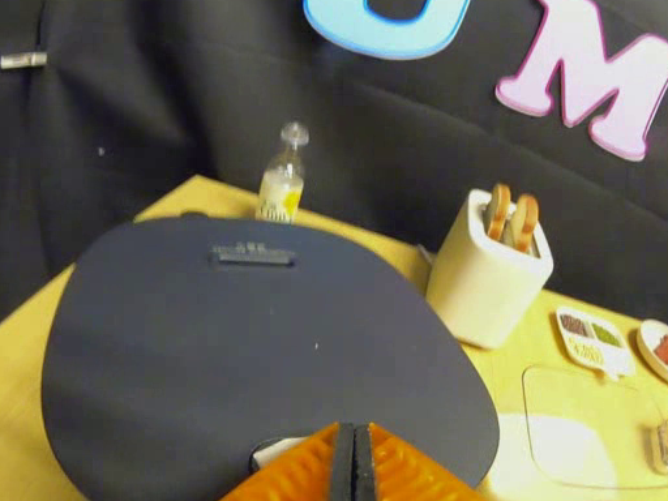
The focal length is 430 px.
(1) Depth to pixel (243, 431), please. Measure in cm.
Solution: About 15.2 cm.
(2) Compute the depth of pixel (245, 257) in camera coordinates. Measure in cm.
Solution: About 24.3 cm.
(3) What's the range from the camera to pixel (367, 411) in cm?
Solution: About 17.0 cm.
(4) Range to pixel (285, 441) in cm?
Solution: About 14.9 cm.
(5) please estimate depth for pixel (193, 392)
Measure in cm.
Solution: About 16.3 cm.
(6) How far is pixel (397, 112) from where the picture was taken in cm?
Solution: About 67.7 cm.
